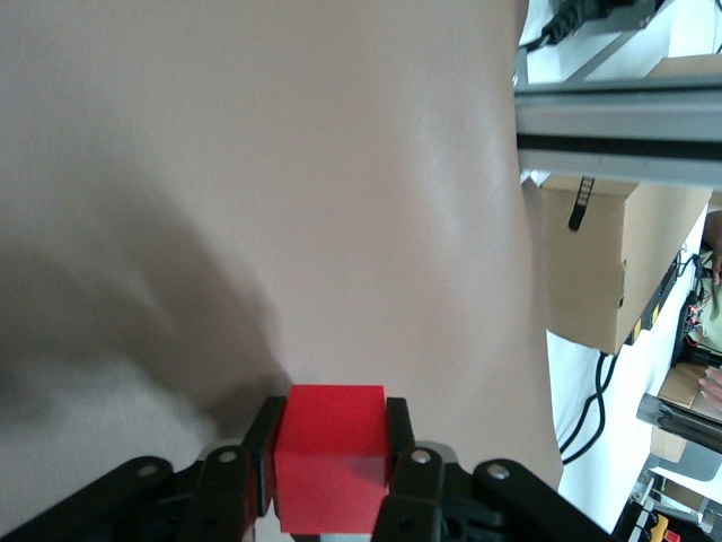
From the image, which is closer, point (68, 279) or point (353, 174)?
point (68, 279)

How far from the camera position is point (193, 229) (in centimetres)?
15.5

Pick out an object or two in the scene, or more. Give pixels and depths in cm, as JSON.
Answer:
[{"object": "red cube", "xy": [329, 442], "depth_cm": 13.2}, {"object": "cardboard box", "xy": [587, 255], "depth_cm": 35.8}]

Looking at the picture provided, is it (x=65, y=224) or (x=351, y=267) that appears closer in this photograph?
(x=65, y=224)

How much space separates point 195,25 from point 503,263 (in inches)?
9.16

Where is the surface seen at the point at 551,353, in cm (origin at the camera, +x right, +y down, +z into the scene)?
(20.1, 8.4, 46.8)

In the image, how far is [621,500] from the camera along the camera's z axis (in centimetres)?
109.5

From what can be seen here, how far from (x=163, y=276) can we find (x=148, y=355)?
2.9cm

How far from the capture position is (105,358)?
0.145 metres

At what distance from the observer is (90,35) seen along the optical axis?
12.1 centimetres

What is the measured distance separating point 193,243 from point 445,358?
0.631 ft

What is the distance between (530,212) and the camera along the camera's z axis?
0.299 metres

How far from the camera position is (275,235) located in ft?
0.588

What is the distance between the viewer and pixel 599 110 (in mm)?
216

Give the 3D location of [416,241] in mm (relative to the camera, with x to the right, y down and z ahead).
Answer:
(29, -19, 239)

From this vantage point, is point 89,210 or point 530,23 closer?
point 89,210

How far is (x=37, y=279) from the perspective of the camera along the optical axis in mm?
124

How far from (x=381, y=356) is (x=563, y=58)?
10.44 inches
